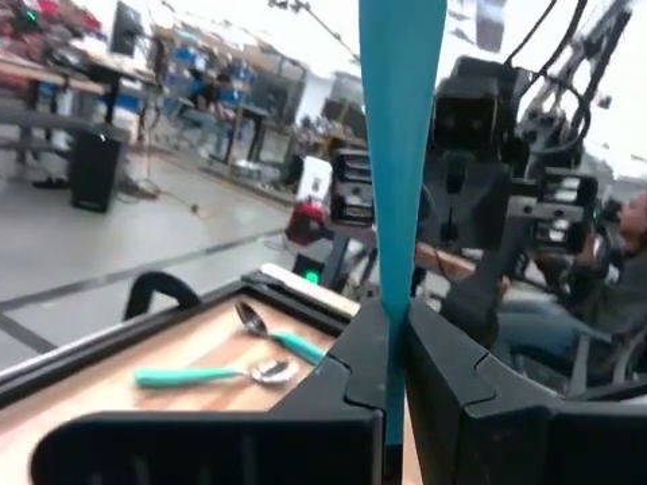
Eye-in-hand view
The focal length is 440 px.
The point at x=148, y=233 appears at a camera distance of 3.28 m.
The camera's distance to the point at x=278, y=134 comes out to 5.39 m.
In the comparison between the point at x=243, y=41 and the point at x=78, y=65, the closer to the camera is the point at x=78, y=65.
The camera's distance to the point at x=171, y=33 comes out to 5.06 m.
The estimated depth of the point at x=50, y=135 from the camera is 3.84 m.
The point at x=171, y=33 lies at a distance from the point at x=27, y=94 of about 1.94 m.
